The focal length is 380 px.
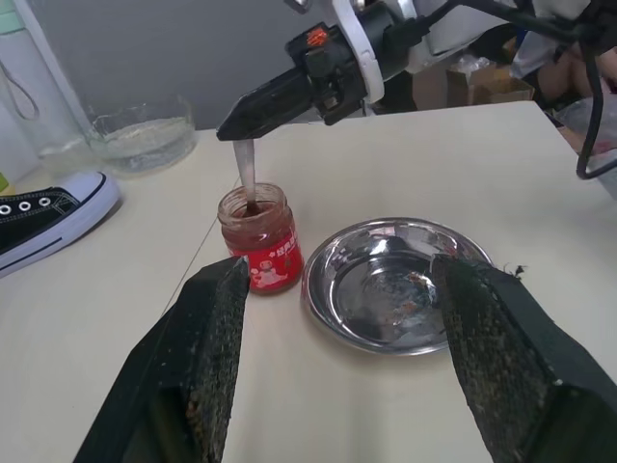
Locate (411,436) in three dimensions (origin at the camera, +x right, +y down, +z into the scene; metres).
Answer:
(0.057, 0.112, 0.215)

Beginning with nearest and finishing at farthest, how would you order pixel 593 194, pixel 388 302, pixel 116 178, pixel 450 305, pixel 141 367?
pixel 141 367 → pixel 450 305 → pixel 388 302 → pixel 593 194 → pixel 116 178

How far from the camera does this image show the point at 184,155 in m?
0.595

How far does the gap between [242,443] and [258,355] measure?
6.2 centimetres

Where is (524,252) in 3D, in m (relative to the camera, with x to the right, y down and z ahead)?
(0.176, 0.012, 0.310)

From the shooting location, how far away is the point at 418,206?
38.3 cm

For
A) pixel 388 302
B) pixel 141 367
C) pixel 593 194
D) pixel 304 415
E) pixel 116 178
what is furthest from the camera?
pixel 116 178

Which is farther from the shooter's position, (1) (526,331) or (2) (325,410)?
(2) (325,410)

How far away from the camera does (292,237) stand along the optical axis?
11.83 inches

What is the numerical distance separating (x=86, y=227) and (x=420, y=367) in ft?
1.290

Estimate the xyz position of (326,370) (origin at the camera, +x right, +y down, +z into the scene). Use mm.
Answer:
(11, 89, 256)

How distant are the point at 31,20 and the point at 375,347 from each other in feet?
2.556

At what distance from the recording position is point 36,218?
409 mm

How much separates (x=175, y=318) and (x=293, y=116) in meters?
0.206

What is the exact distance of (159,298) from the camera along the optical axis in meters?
0.341

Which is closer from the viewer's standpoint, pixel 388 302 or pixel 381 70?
pixel 381 70

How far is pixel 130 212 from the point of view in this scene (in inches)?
18.72

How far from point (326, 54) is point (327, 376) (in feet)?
0.661

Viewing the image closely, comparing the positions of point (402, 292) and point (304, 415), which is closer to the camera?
point (304, 415)

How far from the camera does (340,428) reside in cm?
22.4

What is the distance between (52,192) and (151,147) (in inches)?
5.94

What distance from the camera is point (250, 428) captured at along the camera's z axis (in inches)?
9.12

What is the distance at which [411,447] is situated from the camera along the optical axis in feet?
0.691
